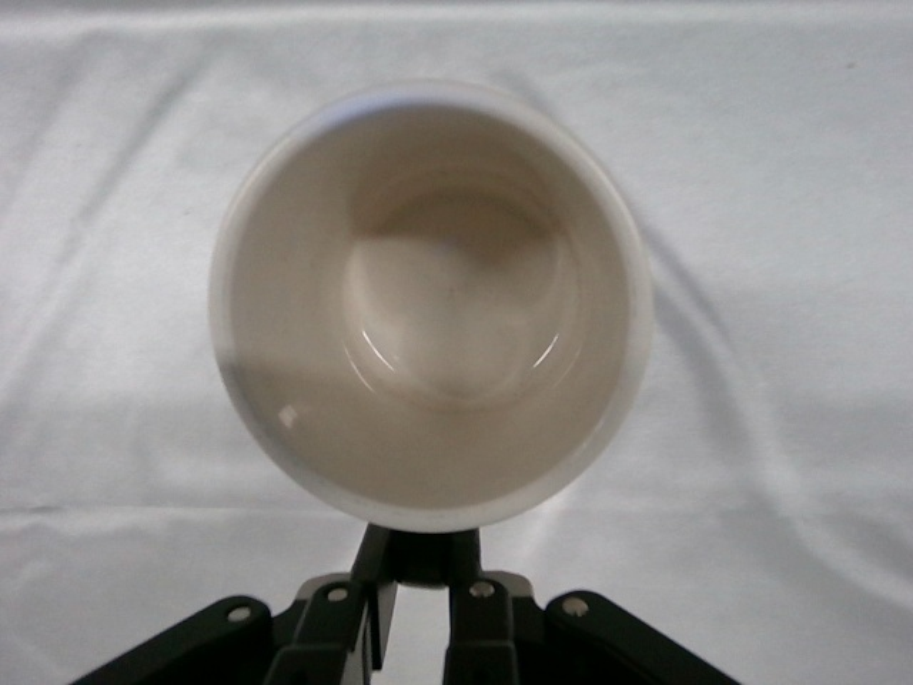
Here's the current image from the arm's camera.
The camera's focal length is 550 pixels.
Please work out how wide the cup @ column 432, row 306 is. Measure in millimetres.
Probably around 108 millimetres.

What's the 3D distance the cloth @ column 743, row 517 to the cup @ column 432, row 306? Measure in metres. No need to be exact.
It's about 0.24 metres.

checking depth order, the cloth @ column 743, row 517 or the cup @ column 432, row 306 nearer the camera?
It looks like the cup is nearer.

